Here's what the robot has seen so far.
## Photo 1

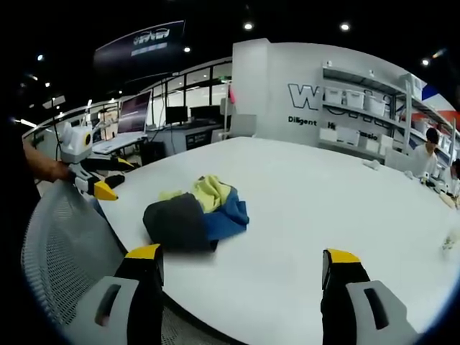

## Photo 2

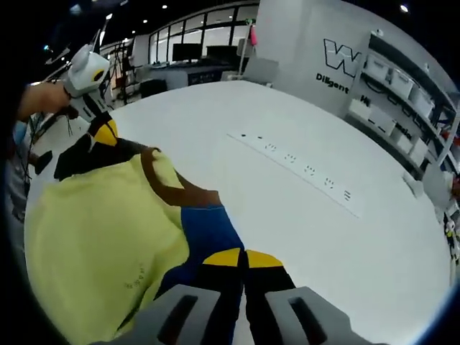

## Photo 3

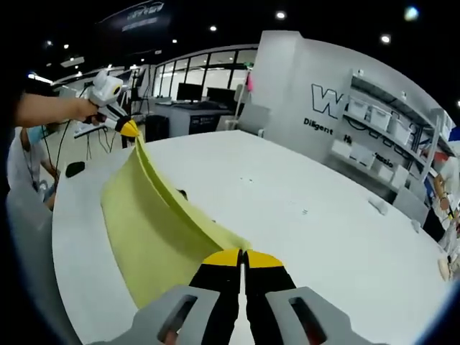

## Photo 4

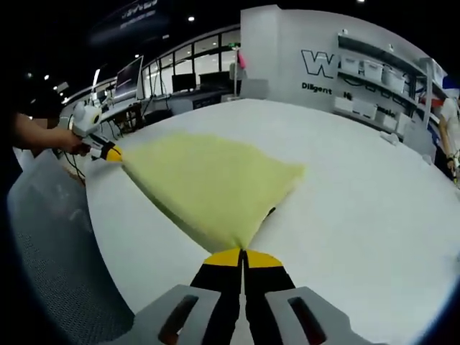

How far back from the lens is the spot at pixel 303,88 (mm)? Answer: about 2077 mm
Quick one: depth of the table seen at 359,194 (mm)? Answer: about 198 mm
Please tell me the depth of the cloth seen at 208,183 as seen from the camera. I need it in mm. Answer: about 221 mm
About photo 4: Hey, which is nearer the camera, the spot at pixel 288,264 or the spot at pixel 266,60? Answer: the spot at pixel 288,264
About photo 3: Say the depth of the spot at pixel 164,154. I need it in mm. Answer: about 550 mm
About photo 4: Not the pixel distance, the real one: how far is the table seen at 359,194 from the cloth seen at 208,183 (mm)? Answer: about 254 mm
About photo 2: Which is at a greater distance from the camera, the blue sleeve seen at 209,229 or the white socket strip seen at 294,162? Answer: the white socket strip
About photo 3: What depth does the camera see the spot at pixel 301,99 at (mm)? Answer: about 2143 mm
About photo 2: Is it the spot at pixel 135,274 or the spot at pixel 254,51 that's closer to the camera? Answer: the spot at pixel 135,274
